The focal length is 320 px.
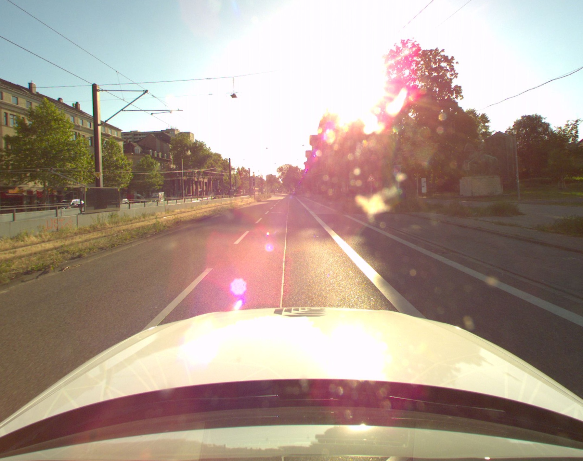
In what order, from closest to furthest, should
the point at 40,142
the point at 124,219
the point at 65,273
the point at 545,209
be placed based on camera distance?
the point at 65,273 → the point at 545,209 → the point at 124,219 → the point at 40,142

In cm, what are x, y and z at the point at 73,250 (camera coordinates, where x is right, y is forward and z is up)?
(-536, 796, -44)

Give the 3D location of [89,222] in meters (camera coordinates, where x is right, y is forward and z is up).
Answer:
(-9.53, 15.12, 0.45)

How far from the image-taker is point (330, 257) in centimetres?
722

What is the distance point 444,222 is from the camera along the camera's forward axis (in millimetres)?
12548

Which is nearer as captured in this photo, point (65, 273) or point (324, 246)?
point (65, 273)

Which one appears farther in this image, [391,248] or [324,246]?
[324,246]

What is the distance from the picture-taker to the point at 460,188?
94.0 ft

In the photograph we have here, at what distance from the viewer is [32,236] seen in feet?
35.7

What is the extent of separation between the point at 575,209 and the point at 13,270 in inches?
755

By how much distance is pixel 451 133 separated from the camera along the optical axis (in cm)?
3809

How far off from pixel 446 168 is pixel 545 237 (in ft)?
127

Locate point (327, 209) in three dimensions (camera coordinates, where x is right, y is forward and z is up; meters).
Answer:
(2.82, 24.34, 1.63)

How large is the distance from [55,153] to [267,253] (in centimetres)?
4313

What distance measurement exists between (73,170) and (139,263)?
137 feet

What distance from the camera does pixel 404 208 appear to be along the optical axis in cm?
1752

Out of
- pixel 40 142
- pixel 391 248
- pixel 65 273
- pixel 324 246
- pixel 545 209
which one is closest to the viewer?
pixel 65 273

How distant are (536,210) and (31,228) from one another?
806 inches

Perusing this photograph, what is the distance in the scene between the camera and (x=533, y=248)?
7.27 metres

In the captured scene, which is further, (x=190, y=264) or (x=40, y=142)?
(x=40, y=142)

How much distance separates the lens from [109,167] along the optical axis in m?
53.2

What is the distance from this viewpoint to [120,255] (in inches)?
314

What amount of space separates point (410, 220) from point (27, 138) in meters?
47.7
